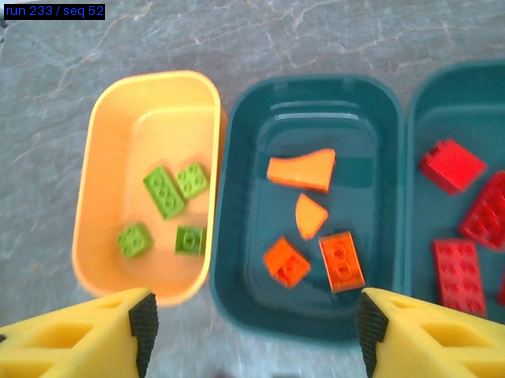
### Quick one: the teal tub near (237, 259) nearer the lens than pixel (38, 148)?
yes

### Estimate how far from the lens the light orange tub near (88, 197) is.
The camera is 34.9 cm from the light orange tub near (88, 197).

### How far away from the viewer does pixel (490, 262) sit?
Looks like 28.4 cm.

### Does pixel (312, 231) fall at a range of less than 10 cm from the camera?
no

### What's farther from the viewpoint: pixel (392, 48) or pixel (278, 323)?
Looks like pixel (392, 48).

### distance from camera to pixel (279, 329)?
Approximately 27.3 cm.

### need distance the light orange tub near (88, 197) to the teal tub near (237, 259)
approx 18.4 cm

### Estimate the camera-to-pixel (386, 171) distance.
I'd say 30.0 cm.

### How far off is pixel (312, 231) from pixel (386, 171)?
My estimate is 9.4 cm.

